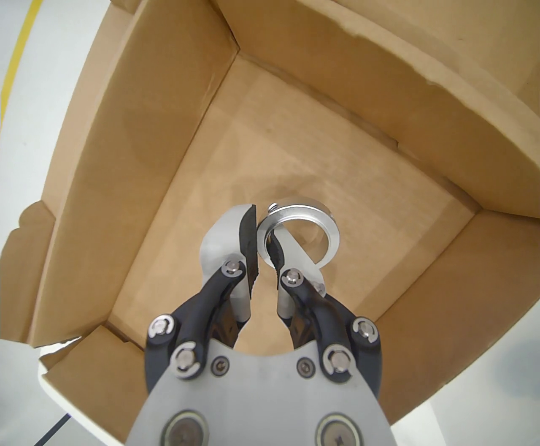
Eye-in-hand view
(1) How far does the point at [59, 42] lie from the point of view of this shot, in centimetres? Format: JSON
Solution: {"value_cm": 27.2}
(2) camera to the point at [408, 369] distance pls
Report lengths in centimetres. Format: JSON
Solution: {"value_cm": 11.3}
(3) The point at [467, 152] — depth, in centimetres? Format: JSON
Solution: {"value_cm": 8.9}
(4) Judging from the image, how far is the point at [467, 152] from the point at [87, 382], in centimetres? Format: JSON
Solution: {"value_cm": 32.3}
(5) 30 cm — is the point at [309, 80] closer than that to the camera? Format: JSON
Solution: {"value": true}
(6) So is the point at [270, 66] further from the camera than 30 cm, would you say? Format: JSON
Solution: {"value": false}
